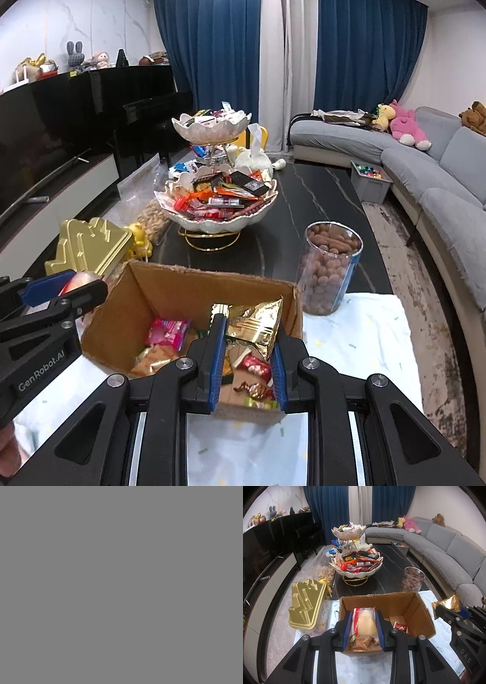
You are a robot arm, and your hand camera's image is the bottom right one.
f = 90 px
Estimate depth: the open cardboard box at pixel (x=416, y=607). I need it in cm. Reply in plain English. Along the camera's viewing axis, the open cardboard box at pixel (x=416, y=607) is 26.4 cm out.
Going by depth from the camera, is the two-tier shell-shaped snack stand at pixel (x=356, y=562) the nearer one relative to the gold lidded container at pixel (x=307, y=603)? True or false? False
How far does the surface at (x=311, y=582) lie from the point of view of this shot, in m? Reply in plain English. The surface at (x=311, y=582) sits 0.322 m from the camera.
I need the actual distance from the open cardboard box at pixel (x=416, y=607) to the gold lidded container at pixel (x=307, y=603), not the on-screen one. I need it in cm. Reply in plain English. Measured in 3D, the distance from the open cardboard box at pixel (x=416, y=607) to the gold lidded container at pixel (x=307, y=603) is 35.4 cm.
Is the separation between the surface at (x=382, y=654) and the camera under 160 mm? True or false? False
